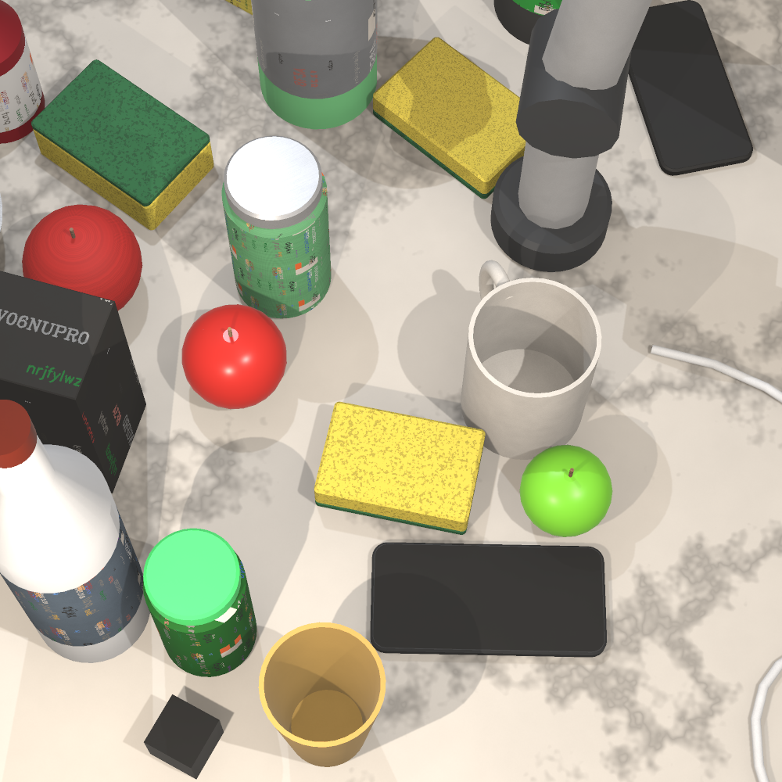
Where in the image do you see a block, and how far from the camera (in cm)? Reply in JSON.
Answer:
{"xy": [184, 737], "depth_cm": 104.2}

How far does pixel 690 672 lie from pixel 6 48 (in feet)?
2.05

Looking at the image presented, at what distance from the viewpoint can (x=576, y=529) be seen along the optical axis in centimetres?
109.9

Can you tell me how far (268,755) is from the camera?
1.07m

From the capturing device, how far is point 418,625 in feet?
3.60

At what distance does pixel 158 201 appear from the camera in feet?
3.94

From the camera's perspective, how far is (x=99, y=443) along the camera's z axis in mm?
1077

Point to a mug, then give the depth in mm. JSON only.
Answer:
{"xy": [528, 357], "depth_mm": 1182}

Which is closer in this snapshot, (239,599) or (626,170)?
(239,599)

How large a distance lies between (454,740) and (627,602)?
0.481 feet

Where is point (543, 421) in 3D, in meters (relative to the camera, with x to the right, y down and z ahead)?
(0.099, 0.020, 1.097)

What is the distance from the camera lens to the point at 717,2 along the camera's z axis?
1.31 metres

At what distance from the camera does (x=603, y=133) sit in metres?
1.05

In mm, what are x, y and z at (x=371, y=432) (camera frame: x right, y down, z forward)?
(-13, 27, 1132)

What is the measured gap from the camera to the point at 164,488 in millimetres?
1145

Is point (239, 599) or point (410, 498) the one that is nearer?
point (239, 599)

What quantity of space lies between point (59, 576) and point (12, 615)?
0.19 m

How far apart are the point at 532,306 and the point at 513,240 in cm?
8.3
